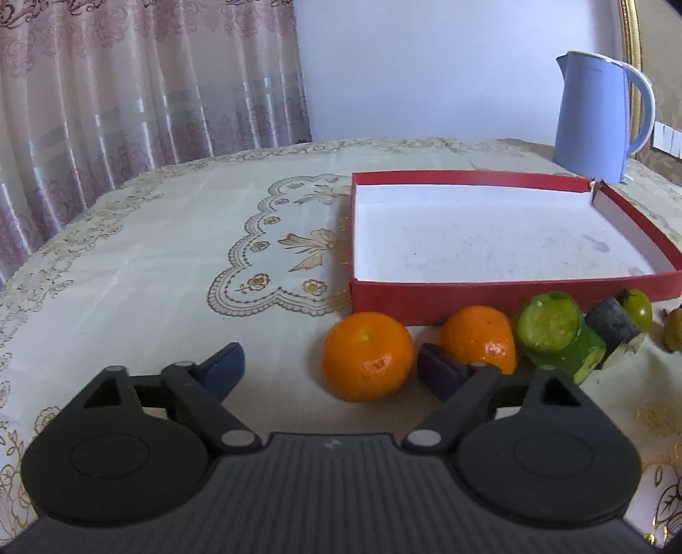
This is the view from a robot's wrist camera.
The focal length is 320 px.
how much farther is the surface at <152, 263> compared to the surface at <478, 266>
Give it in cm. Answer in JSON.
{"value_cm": 5.3}

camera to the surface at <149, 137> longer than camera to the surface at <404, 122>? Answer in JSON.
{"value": false}

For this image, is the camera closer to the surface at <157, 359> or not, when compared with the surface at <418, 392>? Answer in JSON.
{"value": false}

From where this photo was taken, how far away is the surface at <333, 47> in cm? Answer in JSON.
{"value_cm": 104.0}

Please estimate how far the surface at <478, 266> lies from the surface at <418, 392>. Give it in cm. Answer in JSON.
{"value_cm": 12.3}

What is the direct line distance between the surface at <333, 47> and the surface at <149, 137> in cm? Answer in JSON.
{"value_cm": 79.4}

